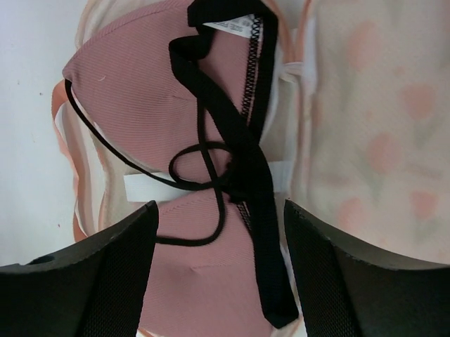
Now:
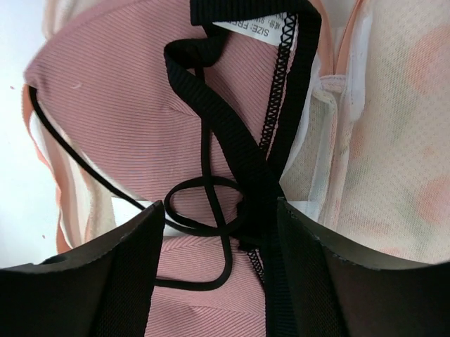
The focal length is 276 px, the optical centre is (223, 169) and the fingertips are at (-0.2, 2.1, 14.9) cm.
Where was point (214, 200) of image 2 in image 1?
[208, 161]
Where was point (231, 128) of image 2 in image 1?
[219, 103]
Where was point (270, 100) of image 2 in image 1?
[246, 78]
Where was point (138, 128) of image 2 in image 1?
[148, 109]
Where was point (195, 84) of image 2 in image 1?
[191, 70]
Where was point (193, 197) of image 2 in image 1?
[191, 159]
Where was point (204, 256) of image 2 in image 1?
[202, 211]
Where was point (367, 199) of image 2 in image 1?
[328, 156]
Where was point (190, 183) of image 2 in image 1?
[189, 149]
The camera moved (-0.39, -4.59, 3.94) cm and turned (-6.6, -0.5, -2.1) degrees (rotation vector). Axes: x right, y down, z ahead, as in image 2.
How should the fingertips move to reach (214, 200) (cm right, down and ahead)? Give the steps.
In image 1: (208, 161)
Lens distortion: small
Without the rotation = (208, 161) rotated by (6.6, 0.5, 2.1) degrees = (211, 128)
Parallax in y = 128 - 200 = -72 px
Pixels from centre = 128 - 169 = -41 px
Depth = (focal length · move down - pixels from centre · move ahead) / parallax = (276 · (-4.59) - (-41) · 3.94) / (-72) = (-1266.84 - (-161.54)) / (-72) = -1105.3 / (-72) = 15.4 cm
Right of the camera = (x - centre x) · depth / focal length = (214 - 223) · 15.4 / 276 = -0.5 cm
Down from the camera = (y - centre y) · depth / focal length = (200 - 169) · 15.4 / 276 = 1.7 cm
Offset = (right, down, depth) - fingertips = (-0.5, 1.7, 15.4) - (-0.2, 2.1, 14.9) = (-0.3, -0.4, 0.5) cm
Would the fingertips close on that exact spot? maybe
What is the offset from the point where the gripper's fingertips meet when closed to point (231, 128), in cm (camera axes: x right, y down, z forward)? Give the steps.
In image 1: (219, 103)
Lens distortion: small
Without the rotation = (219, 103) rotated by (6.6, 0.5, 2.1) degrees = (224, 68)
Parallax in y = 68 - 128 = -60 px
Pixels from centre = 68 - 169 = -101 px
Depth = (focal length · move down - pixels from centre · move ahead) / parallax = (276 · (-4.59) - (-101) · 3.94) / (-60) = (-1266.84 - (-397.94)) / (-60) = -868.9 / (-60) = 14.5 cm
Right of the camera = (x - centre x) · depth / focal length = (231 - 223) · 14.5 / 276 = 0.4 cm
Down from the camera = (y - centre y) · depth / focal length = (128 - 169) · 14.5 / 276 = -2.2 cm
Offset = (right, down, depth) - fingertips = (0.4, -2.2, 14.5) - (-0.2, 2.1, 14.9) = (0.6, -4.3, -0.4) cm
Would the fingertips close on that exact spot? no
